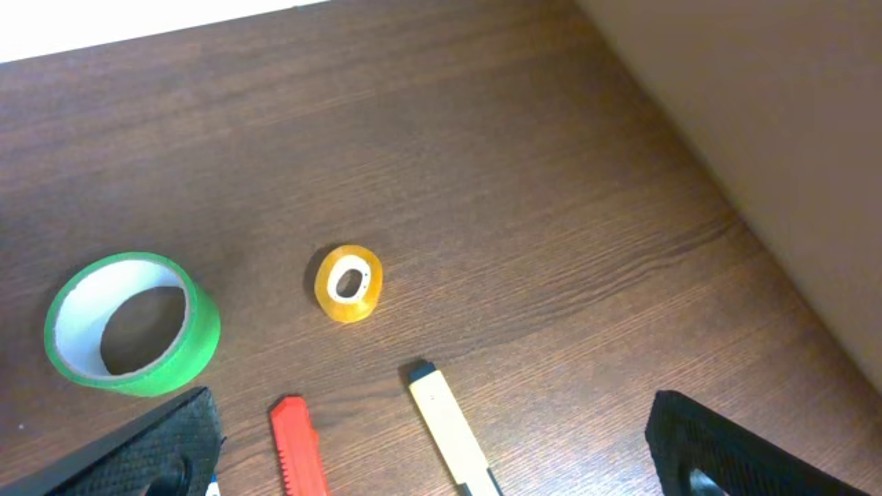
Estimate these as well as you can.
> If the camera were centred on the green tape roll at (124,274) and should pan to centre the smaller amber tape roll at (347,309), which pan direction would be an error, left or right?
left
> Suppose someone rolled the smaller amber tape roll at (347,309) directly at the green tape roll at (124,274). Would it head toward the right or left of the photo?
left
